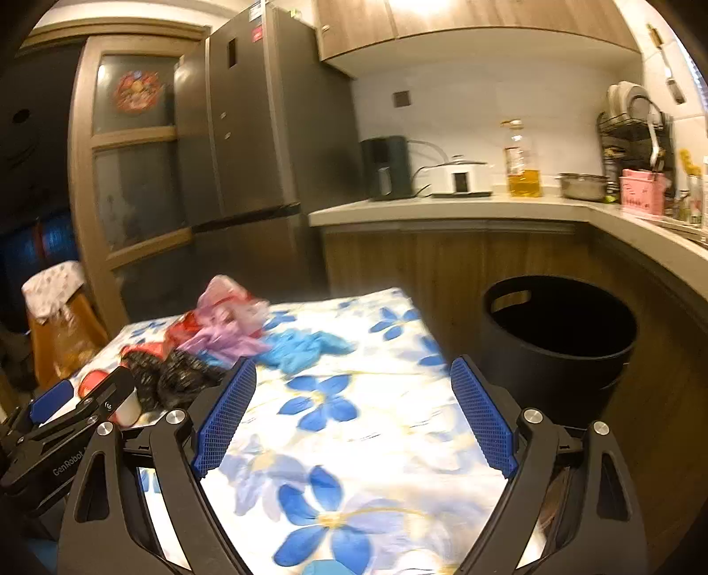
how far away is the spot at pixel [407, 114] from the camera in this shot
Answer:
119.7 cm
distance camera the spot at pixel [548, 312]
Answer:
36.0 cm
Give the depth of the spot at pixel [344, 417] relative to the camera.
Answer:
26.6 cm
